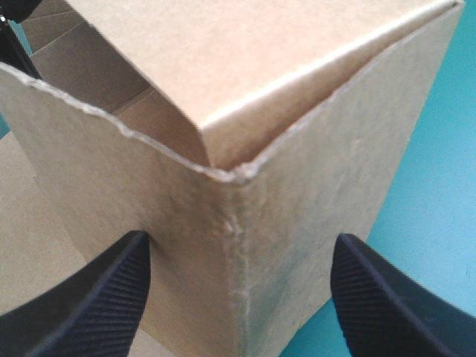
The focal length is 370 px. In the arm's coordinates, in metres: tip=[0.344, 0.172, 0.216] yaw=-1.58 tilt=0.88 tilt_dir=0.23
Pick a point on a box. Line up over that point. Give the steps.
Box: at (242, 135)
Going straight down, the gripper lands at: (241, 257)
Gap right in the picture ≈ 0.012 m
Gap up in the picture ≈ 0.018 m
Picture right, in the arm's axes = (cos(yaw), sin(yaw)) = (cos(-1.58), sin(-1.58)) = (-0.009, -1.000)
Picture up, in the arm's axes = (-sin(yaw), cos(yaw)) = (1.000, -0.009)
Move = gap right × picture right + gap up × picture up = 0.012 × (-0.009, -1.000) + 0.018 × (1.000, -0.009) = (0.018, -0.012) m
Target = tip + move = (0.344, 0.172) + (0.018, -0.012) = (0.362, 0.160) m
Length of the move = √(0.018² + (-0.012)²) = 0.022 m
Already lined up (within 0.02 m)? 0.022 ≥ 0.02, so no
